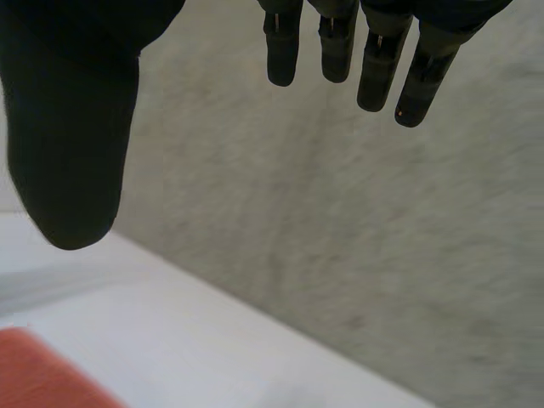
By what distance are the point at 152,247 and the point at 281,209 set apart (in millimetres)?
344

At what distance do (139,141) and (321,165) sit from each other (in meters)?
0.462

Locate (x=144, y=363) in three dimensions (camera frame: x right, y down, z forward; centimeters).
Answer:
(-16.7, 21.8, 44.7)

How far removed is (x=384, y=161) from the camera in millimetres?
601

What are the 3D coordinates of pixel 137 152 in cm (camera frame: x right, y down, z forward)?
(-32.5, -12.0, 82.5)

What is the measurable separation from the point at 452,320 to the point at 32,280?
0.699 meters

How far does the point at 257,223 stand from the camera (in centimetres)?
69.7

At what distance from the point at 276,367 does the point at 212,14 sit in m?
0.732

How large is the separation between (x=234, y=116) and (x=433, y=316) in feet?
1.778

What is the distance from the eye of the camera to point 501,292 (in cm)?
53.1

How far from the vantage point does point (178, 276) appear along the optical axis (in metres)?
0.725

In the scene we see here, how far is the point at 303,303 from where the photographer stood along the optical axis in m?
0.658

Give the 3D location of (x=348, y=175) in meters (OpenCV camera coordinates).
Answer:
(0.148, -0.048, 0.626)

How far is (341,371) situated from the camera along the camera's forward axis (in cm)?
57.8

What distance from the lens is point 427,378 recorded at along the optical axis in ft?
1.875

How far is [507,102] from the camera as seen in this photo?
1.733 ft

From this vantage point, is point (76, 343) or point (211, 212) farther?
point (211, 212)

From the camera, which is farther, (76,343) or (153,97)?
(153,97)

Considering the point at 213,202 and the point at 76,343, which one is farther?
the point at 213,202

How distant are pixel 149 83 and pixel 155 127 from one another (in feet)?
0.370

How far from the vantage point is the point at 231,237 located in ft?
2.363
